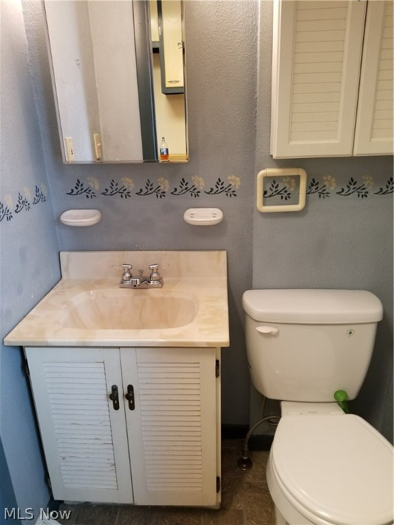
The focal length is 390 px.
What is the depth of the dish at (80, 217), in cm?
142.5
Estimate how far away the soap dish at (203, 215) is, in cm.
140.2
